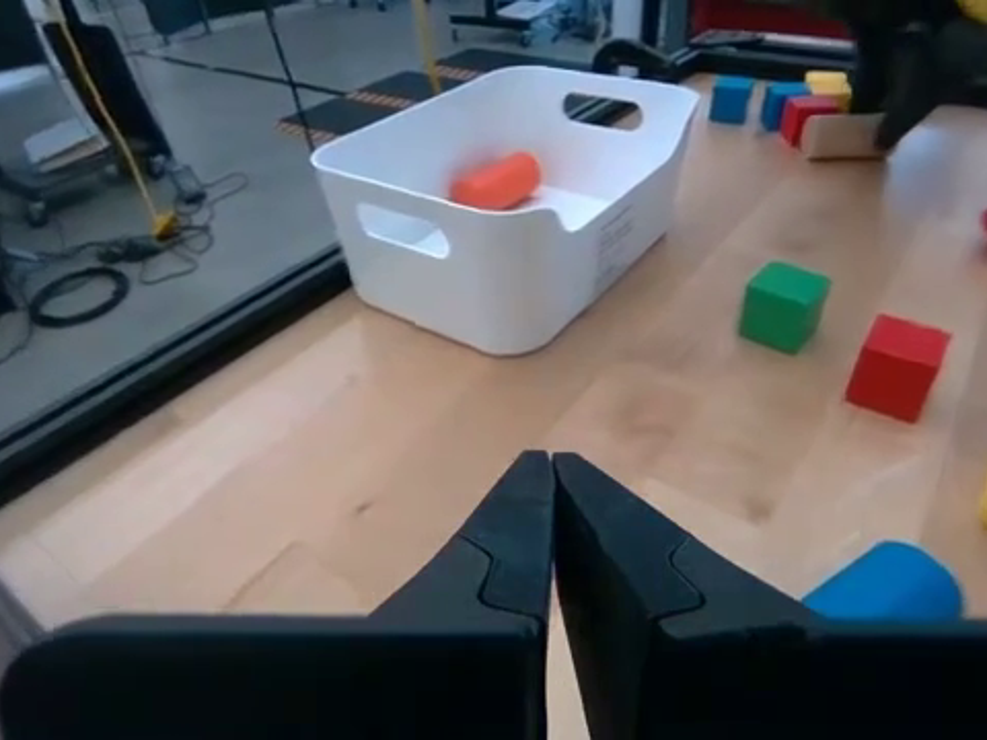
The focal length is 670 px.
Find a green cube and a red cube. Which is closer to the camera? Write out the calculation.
Green cube: at (784, 299), depth: about 30.9 cm
Red cube: at (903, 350), depth: about 27.1 cm
Compare the depths: 27.1 < 30.9
Closer: red cube
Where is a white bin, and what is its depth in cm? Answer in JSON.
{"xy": [488, 276], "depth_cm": 29.9}
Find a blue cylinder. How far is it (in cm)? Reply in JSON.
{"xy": [895, 586], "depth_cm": 18.9}
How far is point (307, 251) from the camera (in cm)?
220.8
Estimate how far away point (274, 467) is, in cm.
28.2
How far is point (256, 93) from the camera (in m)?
3.632
